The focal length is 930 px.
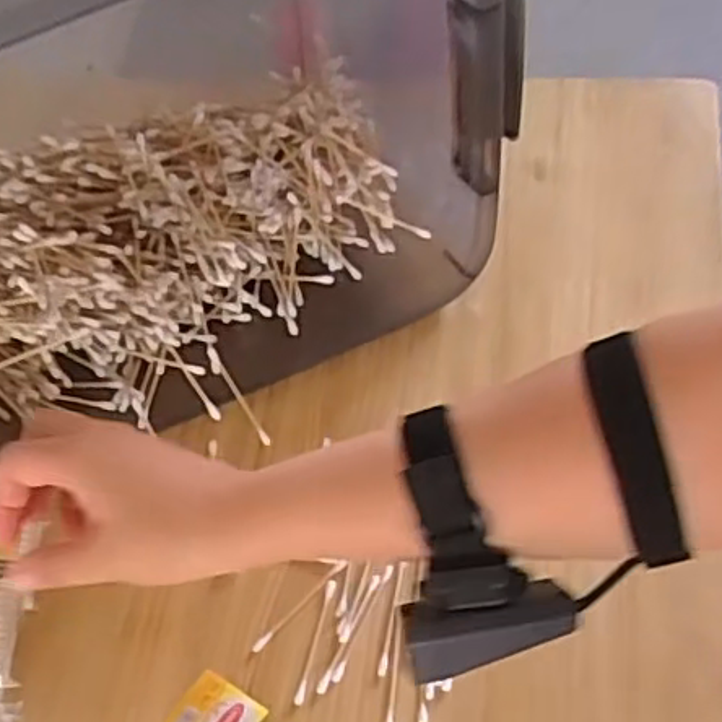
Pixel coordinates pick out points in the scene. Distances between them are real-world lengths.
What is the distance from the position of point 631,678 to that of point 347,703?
16.3cm

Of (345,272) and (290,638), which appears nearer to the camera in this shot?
(290,638)

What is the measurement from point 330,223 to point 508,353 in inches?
5.70

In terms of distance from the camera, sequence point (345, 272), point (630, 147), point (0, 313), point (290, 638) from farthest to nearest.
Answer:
point (630, 147)
point (345, 272)
point (0, 313)
point (290, 638)

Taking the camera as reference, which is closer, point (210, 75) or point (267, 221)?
point (267, 221)

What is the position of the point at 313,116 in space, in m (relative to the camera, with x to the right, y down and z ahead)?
(-0.034, -0.158, 0.653)

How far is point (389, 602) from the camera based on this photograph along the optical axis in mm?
486

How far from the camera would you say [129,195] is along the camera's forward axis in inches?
24.27

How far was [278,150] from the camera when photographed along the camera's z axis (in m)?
0.654

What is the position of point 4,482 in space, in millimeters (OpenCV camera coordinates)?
(-167, 56, 420)

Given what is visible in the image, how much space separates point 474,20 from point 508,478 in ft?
0.829

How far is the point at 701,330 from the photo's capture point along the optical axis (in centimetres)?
34.2

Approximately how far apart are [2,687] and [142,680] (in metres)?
0.080

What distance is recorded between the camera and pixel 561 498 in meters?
0.357

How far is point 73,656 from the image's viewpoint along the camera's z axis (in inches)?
19.22

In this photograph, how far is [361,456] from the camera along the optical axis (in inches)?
14.83

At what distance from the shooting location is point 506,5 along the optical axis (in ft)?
1.697

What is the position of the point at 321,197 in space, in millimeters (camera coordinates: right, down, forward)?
(-28, -103, 636)

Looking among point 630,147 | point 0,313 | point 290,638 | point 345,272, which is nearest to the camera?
point 290,638

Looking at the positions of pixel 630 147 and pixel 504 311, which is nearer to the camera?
pixel 504 311

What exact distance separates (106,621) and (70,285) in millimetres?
210

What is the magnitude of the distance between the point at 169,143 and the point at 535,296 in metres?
0.262

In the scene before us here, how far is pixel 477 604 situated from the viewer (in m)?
0.360
